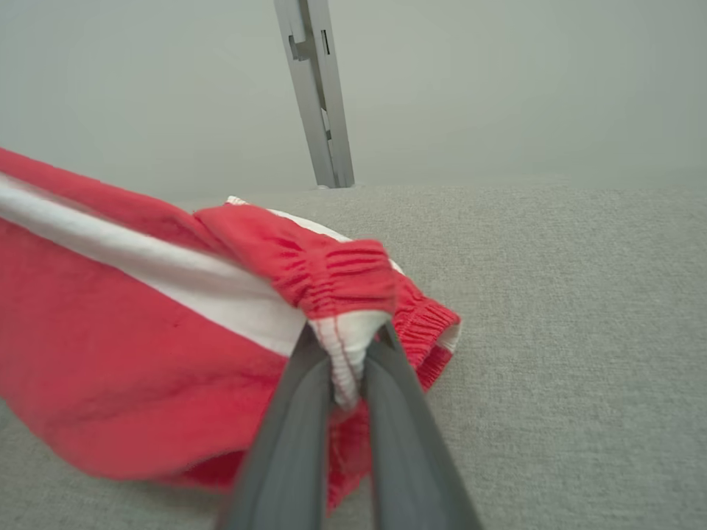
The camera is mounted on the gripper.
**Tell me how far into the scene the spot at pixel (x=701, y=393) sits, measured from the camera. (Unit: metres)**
0.17

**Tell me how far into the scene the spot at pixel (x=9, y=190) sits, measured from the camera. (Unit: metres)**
0.13

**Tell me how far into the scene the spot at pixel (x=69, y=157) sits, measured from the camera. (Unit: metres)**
0.76

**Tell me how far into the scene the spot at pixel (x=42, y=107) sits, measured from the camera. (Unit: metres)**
0.69

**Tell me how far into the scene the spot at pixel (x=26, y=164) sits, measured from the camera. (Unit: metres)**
0.13

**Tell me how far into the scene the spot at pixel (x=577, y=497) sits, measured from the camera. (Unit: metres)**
0.14

